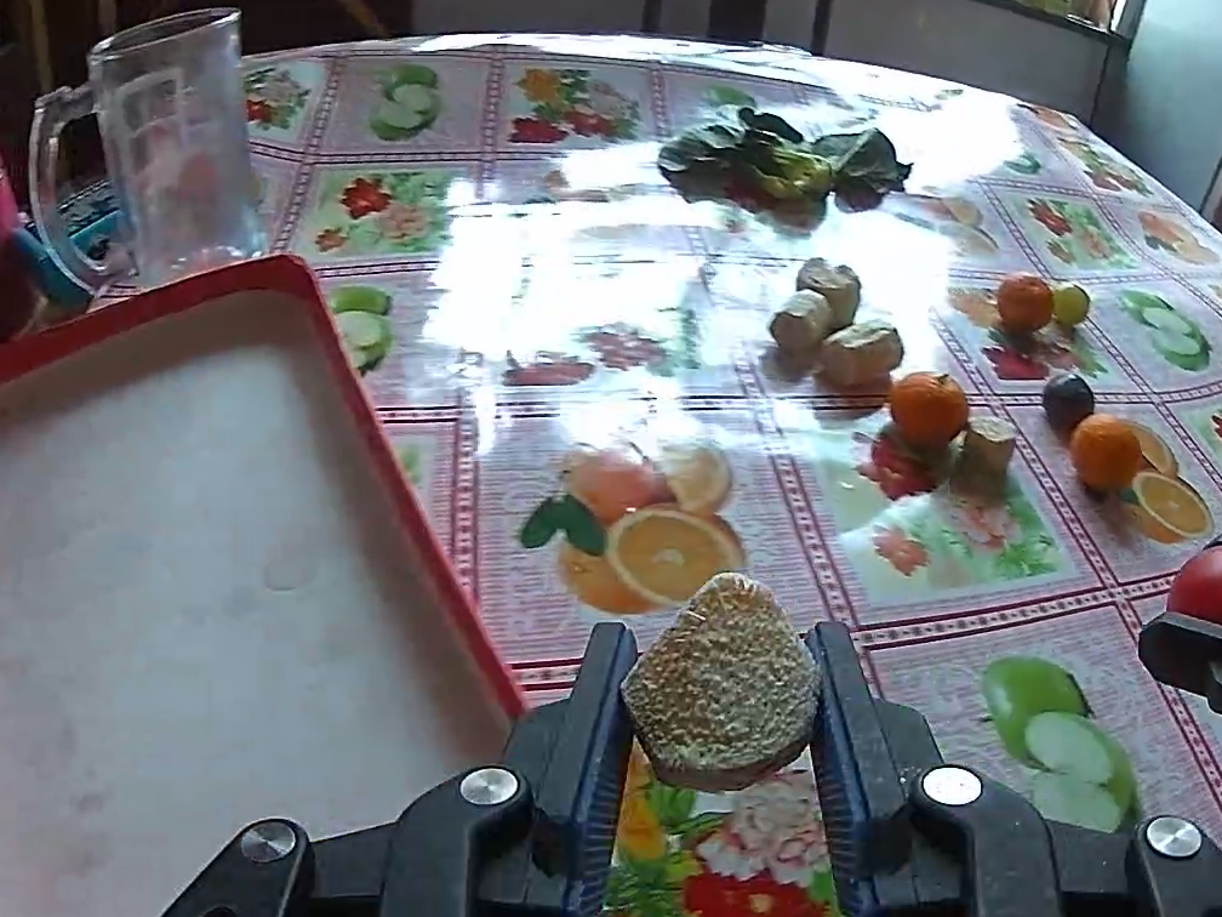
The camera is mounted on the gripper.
**Question:** Could you estimate how far the pale cut chunk near x=724, y=693 is from the camera? Give it in inches. Reply in plain English.
**Answer:** The pale cut chunk near x=724, y=693 sits 3.8 inches from the camera.

**Question:** Grasp planning: width of the pale cut chunk near x=724, y=693? Give it in inches. Reply in plain English.
**Answer:** Edge to edge, the pale cut chunk near x=724, y=693 spans 1.0 inches.

